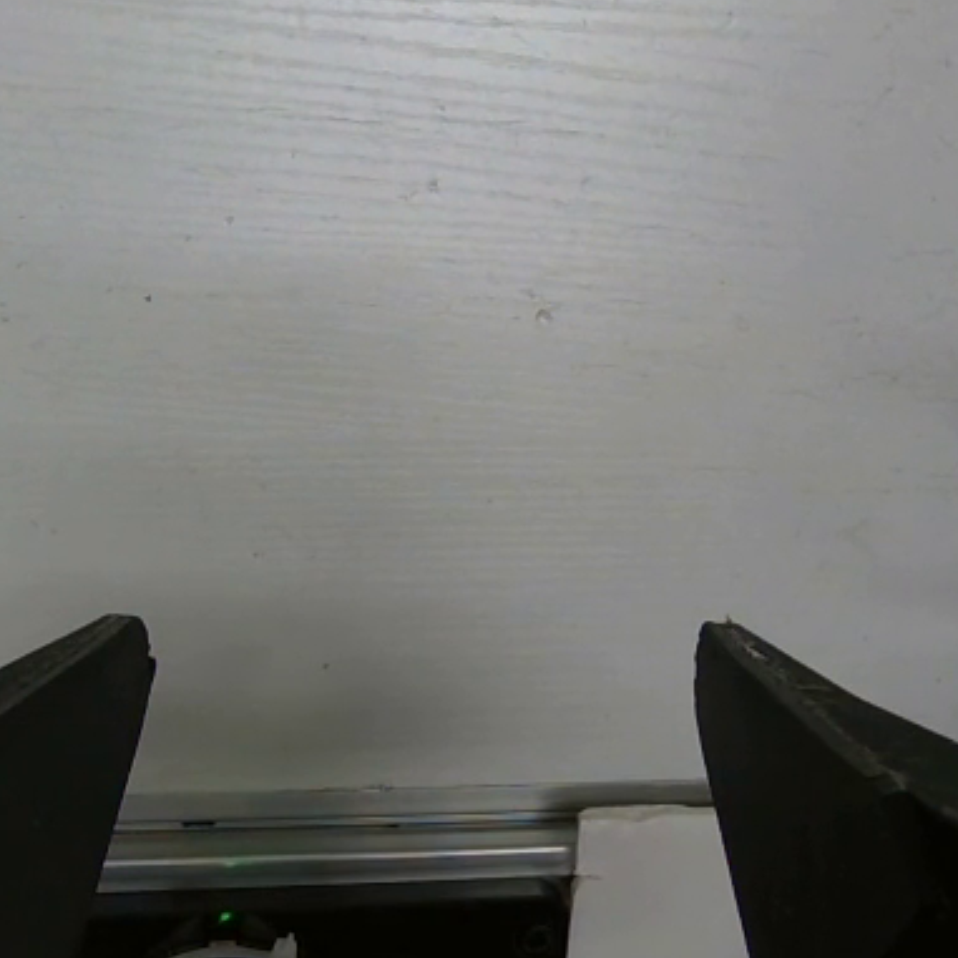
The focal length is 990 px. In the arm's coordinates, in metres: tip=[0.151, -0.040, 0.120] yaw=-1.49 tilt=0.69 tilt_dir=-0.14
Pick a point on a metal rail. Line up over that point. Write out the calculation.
Metal rail: pixel (345, 838)
Where the gripper would land: (360, 505)
Gap right in the picture ≈ -0.007 m
Gap up in the picture ≈ -0.098 m
Picture right, in the arm's axes = (cos(yaw), sin(yaw)) = (cos(-1.49), sin(-1.49)) = (0.081, -0.997)
Picture up, in the arm's axes = (-sin(yaw), cos(yaw)) = (0.997, 0.081)
Move = gap right × picture right + gap up × picture up = -0.007 × (0.081, -0.997) + (-0.098) × (0.997, 0.081) = (-0.098, -0.001) m
Target = tip + move = (0.151, -0.040) + (-0.098, -0.001) = (0.053, -0.041) m
Distance to move = √((-0.098)² + (-0.001)²) = 0.098 m
Lined up before moving (within 0.02 m)? 0.098 ≥ 0.02, so no
